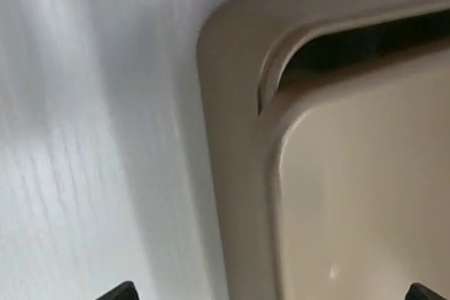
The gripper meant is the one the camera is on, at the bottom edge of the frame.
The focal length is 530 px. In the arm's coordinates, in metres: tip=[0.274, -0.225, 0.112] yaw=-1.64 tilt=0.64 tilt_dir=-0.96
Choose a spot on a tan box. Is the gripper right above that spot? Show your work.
Tan box: pixel (395, 145)
Spot straight below the gripper: (157, 177)
Gap right in the picture ≈ 0.065 m
Gap up in the picture ≈ 0.025 m
Picture right, in the arm's axes = (cos(yaw), sin(yaw)) = (cos(-1.64), sin(-1.64)) = (-0.069, -0.998)
Picture up, in the arm's axes = (-sin(yaw), cos(yaw)) = (0.998, -0.069)
Move = gap right · picture right + gap up · picture up = 0.065 · (-0.069, -0.998) + 0.025 · (0.998, -0.069) = (0.020, -0.067) m
Goal = tip + move = (0.274, -0.225) + (0.020, -0.067) = (0.294, -0.292) m
Length of the move = √(0.020² + (-0.067)²) = 0.070 m
Lined up (within 0.02 m)? 0.070 ≥ 0.02, so no
